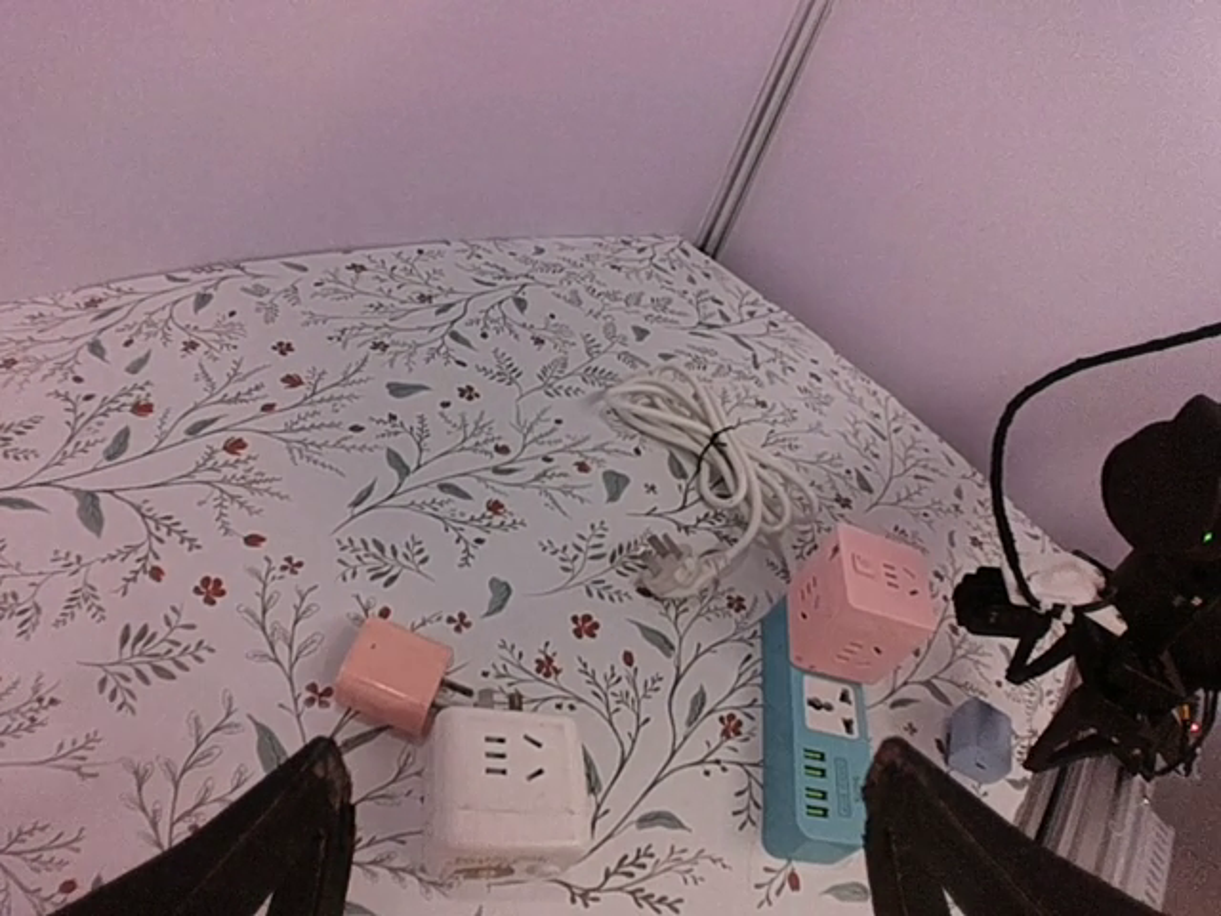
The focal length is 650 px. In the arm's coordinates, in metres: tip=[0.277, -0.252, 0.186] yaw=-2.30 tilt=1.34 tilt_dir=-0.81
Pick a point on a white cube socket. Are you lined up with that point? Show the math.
White cube socket: at (506, 800)
Spot straight below the gripper: below the picture
Offset right in the picture ≈ 0.008 m
Offset up in the picture ≈ 0.043 m
Picture right, in the arm's axes = (cos(yaw), sin(yaw)) = (cos(-2.30), sin(-2.30)) = (-0.666, -0.746)
Picture up, in the arm's axes = (-sin(yaw), cos(yaw)) = (0.746, -0.666)
Move = offset right × picture right + offset up × picture up = 0.008 × (-0.666, -0.746) + 0.043 × (0.746, -0.666) = (0.027, -0.035) m
Target = tip + move = (0.277, -0.252) + (0.027, -0.035) = (0.304, -0.287) m
Distance to move = √(0.027² + (-0.035)²) = 0.044 m
Lined up (within 0.02 m)? 0.044 ≥ 0.02, so no
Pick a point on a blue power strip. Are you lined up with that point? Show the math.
Blue power strip: at (815, 733)
Spot straight below the gripper: below the picture
Offset right in the picture ≈ 0.165 m
Offset up in the picture ≈ 0.103 m
Picture right, in the arm's axes = (cos(yaw), sin(yaw)) = (cos(-2.30), sin(-2.30)) = (-0.666, -0.746)
Picture up, in the arm's axes = (-sin(yaw), cos(yaw)) = (0.746, -0.666)
Move = offset right × picture right + offset up × picture up = 0.165 × (-0.666, -0.746) + 0.103 × (0.746, -0.666) = (-0.033, -0.192) m
Target = tip + move = (0.277, -0.252) + (-0.033, -0.192) = (0.244, -0.444) m
Distance to move = √((-0.033)² + (-0.192)²) = 0.195 m
Lined up (within 0.02 m)? 0.195 ≥ 0.02, so no
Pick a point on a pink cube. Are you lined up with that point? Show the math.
Pink cube: at (863, 611)
Spot straight below the gripper: below the picture
Offset right in the picture ≈ 0.164 m
Offset up in the picture ≈ 0.140 m
Picture right, in the arm's axes = (cos(yaw), sin(yaw)) = (cos(-2.30), sin(-2.30)) = (-0.666, -0.746)
Picture up, in the arm's axes = (-sin(yaw), cos(yaw)) = (0.746, -0.666)
Move = offset right × picture right + offset up × picture up = 0.164 × (-0.666, -0.746) + 0.140 × (0.746, -0.666) = (-0.005, -0.216) m
Target = tip + move = (0.277, -0.252) + (-0.005, -0.216) = (0.272, -0.468) m
Distance to move = √((-0.005)² + (-0.216)²) = 0.216 m
Lined up (within 0.02 m)? 0.216 ≥ 0.02, so no
